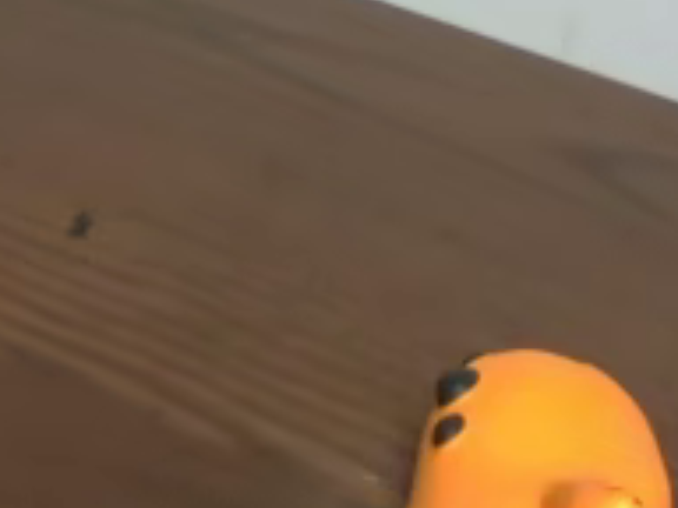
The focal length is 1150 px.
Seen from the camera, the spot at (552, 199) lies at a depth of 495 mm.
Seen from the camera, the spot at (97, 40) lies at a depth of 528 mm.
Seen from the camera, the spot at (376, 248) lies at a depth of 439 mm.
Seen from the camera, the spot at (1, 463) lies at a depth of 319 mm.
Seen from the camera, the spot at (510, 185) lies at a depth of 496 mm.
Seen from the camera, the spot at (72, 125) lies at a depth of 466 mm.
